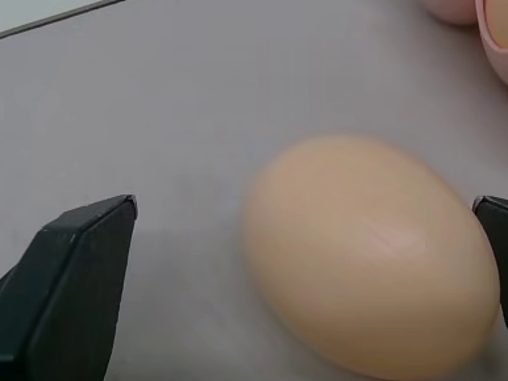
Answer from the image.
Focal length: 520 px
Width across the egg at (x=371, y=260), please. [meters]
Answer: 0.049 metres.
